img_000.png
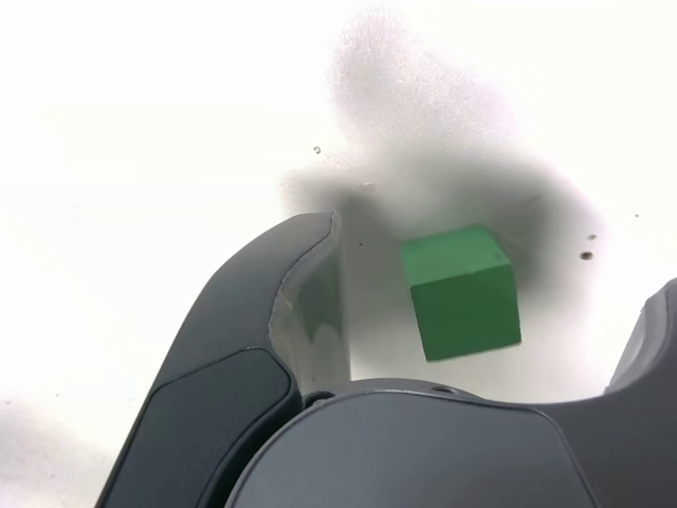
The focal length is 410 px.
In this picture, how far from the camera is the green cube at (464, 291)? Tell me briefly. About 15.9 centimetres from the camera.
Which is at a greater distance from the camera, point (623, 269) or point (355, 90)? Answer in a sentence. Point (623, 269) sits farther back.
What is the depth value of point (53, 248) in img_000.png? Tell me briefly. Roughly 20.2 centimetres from the viewpoint.
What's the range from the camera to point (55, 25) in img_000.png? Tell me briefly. About 15.9 centimetres from the camera.
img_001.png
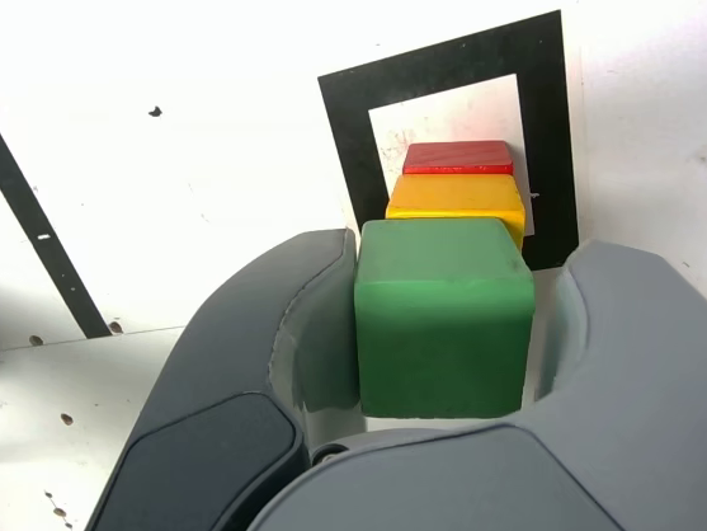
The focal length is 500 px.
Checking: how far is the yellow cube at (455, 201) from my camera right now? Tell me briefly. About 15.3 centimetres.
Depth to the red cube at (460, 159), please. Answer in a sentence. Its depth is about 18.8 centimetres.
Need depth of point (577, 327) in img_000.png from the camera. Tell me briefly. Around 21.4 centimetres.
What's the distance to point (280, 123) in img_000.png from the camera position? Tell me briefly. 17.4 centimetres from the camera.
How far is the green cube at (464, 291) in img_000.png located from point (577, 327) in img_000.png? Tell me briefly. Estimated: 9.7 centimetres.
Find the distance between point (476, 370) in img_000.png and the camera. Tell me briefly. Depth: 22.8 centimetres.
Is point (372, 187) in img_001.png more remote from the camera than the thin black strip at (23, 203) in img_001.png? No
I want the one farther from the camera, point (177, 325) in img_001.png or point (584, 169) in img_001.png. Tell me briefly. Farther: point (177, 325) in img_001.png
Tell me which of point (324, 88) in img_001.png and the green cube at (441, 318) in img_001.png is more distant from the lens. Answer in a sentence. It would be point (324, 88) in img_001.png.
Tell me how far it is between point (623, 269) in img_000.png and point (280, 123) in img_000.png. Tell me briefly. Around 17.6 centimetres.
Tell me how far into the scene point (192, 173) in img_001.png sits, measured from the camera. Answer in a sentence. I'd estimate 24.4 centimetres.
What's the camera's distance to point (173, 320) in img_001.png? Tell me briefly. Close to 28.7 centimetres.
